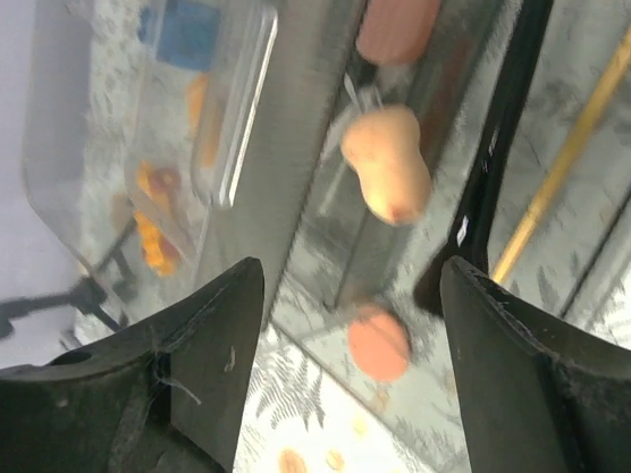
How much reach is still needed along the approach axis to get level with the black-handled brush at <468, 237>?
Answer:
5 cm.
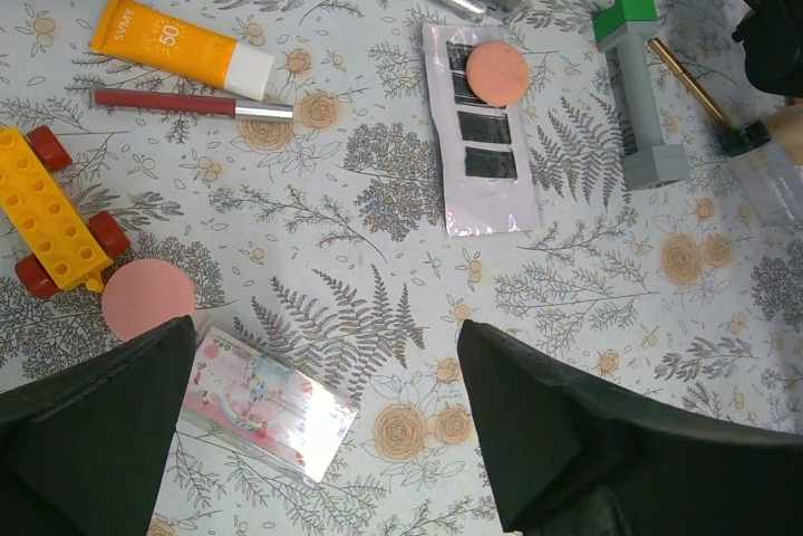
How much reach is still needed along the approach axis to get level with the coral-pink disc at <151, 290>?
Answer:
10 cm.
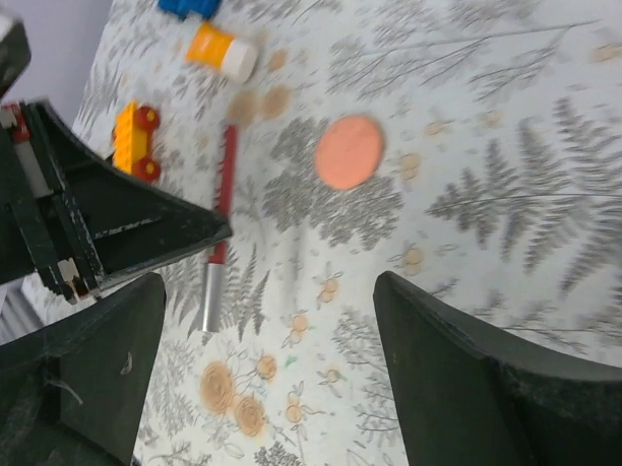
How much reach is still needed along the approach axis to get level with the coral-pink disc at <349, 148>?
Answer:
15 cm.
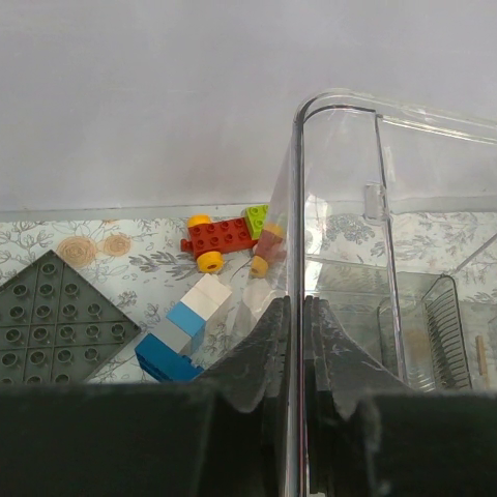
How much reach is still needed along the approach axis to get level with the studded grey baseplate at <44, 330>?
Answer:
13 cm.
